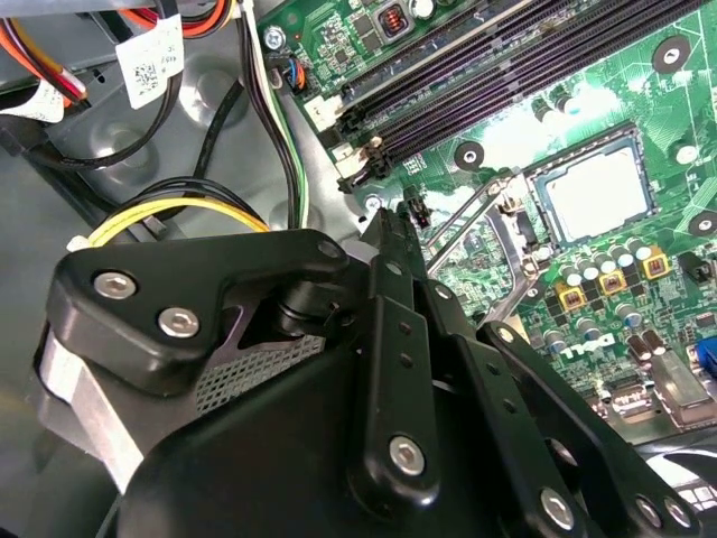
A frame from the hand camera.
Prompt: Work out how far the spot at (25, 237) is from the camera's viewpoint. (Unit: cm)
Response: 16.9 cm

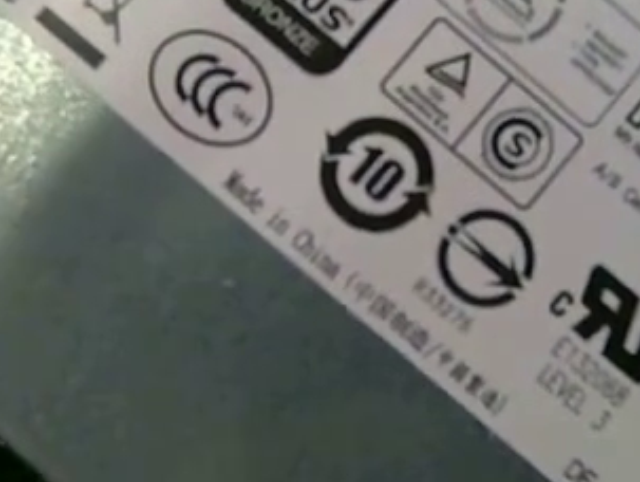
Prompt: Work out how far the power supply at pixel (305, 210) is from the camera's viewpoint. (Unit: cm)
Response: 5.0 cm

